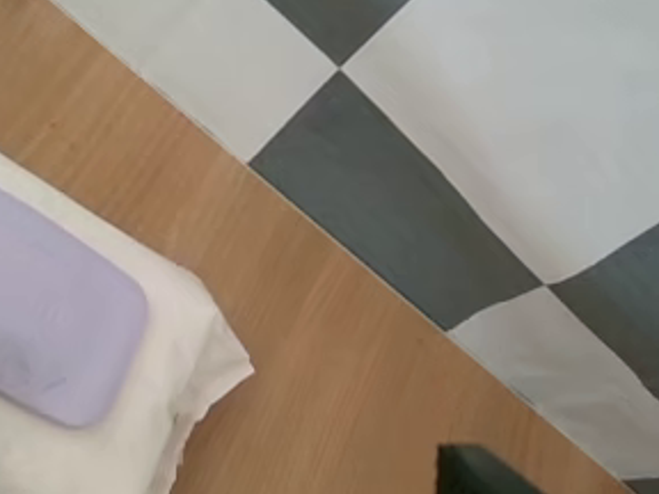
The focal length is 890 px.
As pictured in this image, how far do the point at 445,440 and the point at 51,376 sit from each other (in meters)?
0.262

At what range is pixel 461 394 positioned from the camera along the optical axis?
0.518 m

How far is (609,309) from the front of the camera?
0.467 m

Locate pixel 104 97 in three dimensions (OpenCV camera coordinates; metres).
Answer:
(-0.117, -0.077, 0.453)

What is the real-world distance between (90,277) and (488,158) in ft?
0.698

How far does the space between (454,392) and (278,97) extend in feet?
0.645

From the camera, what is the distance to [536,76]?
16.18 inches

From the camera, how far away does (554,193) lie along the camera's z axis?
44.0cm

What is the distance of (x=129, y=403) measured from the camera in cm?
31.9

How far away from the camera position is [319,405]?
0.456 meters

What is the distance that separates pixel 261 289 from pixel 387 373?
3.44 inches

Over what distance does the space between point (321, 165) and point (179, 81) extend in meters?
0.089

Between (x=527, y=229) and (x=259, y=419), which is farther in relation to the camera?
(x=527, y=229)

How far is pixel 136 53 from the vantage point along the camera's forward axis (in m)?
0.468

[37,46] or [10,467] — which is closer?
[10,467]

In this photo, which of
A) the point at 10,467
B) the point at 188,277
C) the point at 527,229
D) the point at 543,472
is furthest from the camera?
the point at 543,472

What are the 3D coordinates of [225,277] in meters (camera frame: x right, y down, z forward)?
(-0.054, 0.016, 0.453)

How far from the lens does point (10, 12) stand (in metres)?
0.439

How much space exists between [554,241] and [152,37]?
0.234 meters

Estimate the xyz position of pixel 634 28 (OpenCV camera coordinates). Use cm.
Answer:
(13.0, -9.4, 38.3)

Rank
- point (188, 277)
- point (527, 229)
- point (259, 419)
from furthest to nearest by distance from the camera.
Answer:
1. point (527, 229)
2. point (259, 419)
3. point (188, 277)

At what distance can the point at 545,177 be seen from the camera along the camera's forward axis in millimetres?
437
